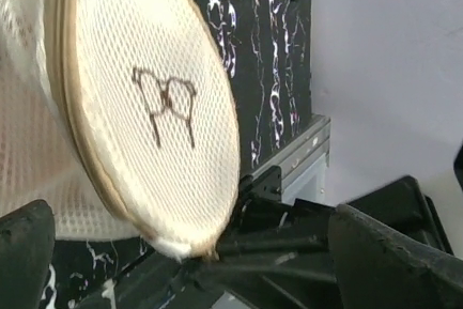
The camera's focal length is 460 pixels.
- If the laundry bag at pixel (x=40, y=87) were shoved to the right across the picture, would it head toward the middle or the edge?
- the middle
- If we cropped this photo down to only its left half, would the part of the laundry bag at pixel (x=40, y=87) still be in it?
- yes
